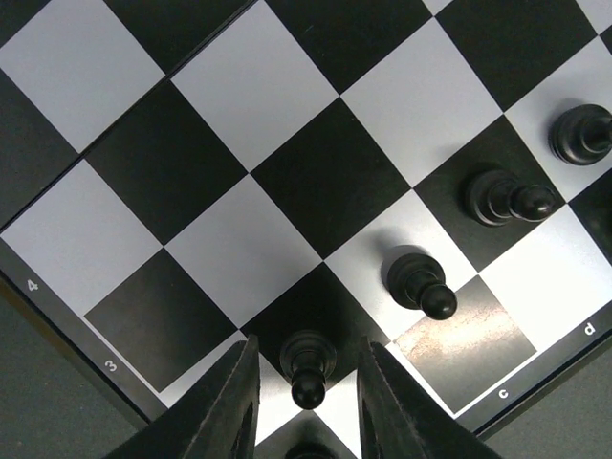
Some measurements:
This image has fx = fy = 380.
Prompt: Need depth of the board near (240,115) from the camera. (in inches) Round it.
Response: 4

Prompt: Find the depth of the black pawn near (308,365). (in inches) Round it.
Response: 4

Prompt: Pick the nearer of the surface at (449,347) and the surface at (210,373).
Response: surface at (210,373)

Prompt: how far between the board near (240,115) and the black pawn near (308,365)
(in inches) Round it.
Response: 3

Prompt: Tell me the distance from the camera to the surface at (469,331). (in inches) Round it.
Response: 4

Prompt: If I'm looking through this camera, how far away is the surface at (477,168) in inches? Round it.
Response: 4

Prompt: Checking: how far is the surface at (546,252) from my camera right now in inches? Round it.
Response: 4

